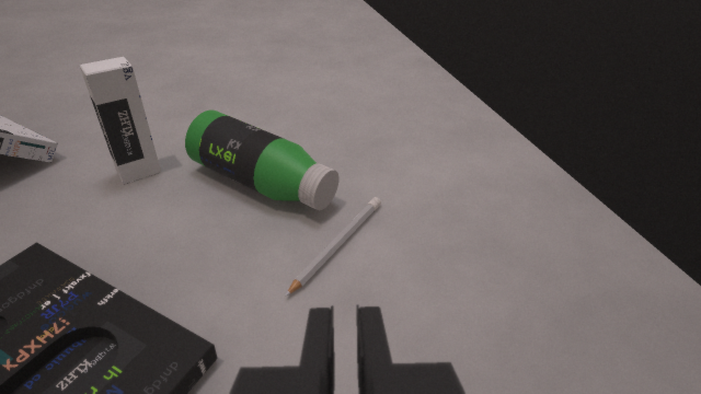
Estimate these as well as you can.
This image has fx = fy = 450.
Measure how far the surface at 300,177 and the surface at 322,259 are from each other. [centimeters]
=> 5.9 centimeters
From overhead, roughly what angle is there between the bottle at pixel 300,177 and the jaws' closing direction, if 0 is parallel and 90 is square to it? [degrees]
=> 34 degrees
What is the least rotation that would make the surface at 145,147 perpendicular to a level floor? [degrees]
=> 0 degrees
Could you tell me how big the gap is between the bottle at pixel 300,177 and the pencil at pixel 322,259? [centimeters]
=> 2.1 centimeters
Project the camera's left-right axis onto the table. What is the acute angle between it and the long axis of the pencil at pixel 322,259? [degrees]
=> 57 degrees
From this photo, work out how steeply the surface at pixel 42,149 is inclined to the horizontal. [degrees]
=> 90 degrees
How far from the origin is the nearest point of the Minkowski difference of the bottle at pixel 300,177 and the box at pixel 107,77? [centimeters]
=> 2.2 centimeters
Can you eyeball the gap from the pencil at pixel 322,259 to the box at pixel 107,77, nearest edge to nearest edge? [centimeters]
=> 15.3 centimeters
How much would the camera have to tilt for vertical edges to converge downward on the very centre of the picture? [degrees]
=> 51 degrees
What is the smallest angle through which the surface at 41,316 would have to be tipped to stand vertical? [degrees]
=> 90 degrees
